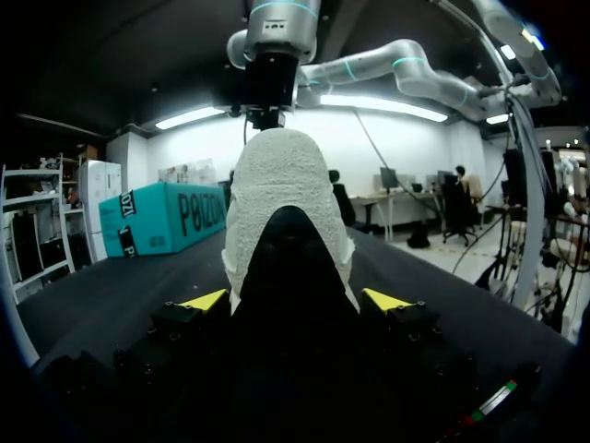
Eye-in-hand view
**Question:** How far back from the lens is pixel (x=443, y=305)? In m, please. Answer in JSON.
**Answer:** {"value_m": 0.106}

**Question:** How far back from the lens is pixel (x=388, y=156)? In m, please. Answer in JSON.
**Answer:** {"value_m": 3.330}

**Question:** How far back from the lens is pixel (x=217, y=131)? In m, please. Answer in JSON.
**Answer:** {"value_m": 3.060}

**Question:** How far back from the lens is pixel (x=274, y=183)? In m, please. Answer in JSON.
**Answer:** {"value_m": 0.082}

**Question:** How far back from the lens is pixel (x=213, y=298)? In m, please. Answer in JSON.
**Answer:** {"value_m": 0.093}

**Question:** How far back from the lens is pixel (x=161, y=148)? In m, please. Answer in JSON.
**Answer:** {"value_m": 2.993}

